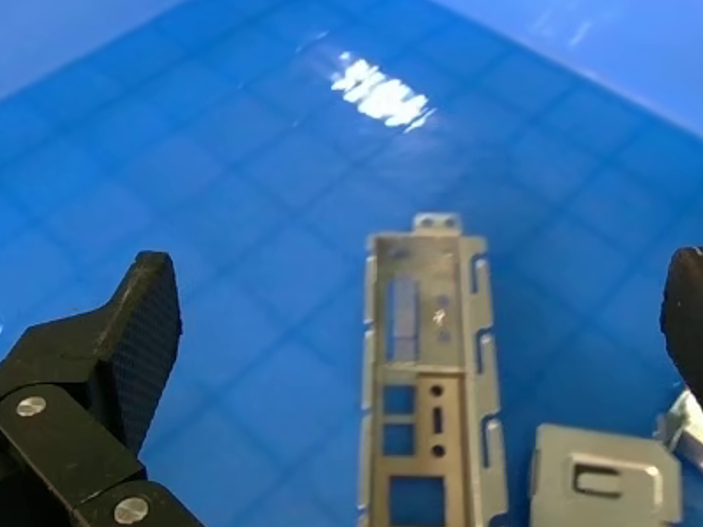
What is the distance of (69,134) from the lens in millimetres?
297

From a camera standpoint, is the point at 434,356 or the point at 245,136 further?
the point at 245,136

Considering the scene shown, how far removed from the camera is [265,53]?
0.323m

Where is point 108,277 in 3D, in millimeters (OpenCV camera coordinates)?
(-80, 4, 255)

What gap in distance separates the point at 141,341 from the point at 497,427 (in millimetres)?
95

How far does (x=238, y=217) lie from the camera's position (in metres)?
0.268

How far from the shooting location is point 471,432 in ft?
0.630

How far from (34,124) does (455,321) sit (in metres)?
0.185

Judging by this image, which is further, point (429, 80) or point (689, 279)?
point (429, 80)

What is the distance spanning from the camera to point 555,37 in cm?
30.6

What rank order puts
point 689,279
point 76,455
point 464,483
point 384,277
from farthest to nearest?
point 384,277, point 464,483, point 689,279, point 76,455

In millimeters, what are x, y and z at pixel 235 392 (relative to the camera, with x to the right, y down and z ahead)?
(-34, 38, 228)

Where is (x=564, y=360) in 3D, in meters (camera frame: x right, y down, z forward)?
(0.064, 0.029, 0.230)

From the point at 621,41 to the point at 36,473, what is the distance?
26.2cm

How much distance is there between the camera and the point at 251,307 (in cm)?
24.6

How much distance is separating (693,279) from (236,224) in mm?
161

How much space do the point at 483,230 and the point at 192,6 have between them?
0.587 ft

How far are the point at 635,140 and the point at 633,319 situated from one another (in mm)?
81

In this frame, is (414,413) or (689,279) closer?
(689,279)

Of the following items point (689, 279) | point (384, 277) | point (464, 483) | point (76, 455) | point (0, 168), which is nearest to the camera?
point (76, 455)

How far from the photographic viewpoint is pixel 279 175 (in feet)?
0.919

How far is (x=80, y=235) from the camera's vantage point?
0.266m

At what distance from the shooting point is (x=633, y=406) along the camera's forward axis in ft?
0.722
